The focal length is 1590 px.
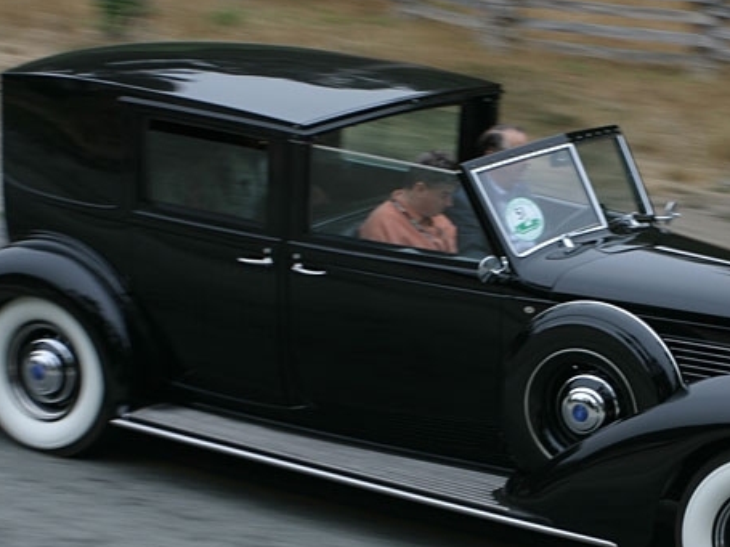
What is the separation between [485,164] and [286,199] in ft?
2.86

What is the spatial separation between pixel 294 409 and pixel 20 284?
54.5 inches

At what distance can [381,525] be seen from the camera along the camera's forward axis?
6808mm

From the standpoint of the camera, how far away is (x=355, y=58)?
7.80 meters

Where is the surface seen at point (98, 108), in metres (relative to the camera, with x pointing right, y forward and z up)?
(-1.19, 7.33, 0.74)

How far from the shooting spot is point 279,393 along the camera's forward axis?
694cm

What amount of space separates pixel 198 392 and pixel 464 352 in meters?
1.36

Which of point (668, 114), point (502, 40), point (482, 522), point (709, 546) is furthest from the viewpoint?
point (502, 40)

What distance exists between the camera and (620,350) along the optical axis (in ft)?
19.7

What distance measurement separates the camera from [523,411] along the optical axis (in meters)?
6.24

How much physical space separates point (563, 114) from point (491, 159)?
9.04 meters

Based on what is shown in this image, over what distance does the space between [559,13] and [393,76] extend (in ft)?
39.4

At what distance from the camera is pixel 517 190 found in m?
6.64

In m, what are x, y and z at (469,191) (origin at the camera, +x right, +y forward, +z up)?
(0.43, 6.49, 0.33)

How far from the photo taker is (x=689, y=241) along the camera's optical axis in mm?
6938

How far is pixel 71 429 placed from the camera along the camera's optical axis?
24.0ft

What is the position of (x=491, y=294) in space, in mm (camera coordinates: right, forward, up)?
(510, 6391, -83)

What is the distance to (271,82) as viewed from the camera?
719 centimetres

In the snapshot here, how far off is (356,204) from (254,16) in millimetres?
13226

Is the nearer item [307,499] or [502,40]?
[307,499]

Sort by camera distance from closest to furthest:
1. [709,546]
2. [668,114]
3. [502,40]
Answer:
[709,546] → [668,114] → [502,40]

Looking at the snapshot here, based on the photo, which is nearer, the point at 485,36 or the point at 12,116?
the point at 12,116

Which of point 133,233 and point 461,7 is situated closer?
point 133,233
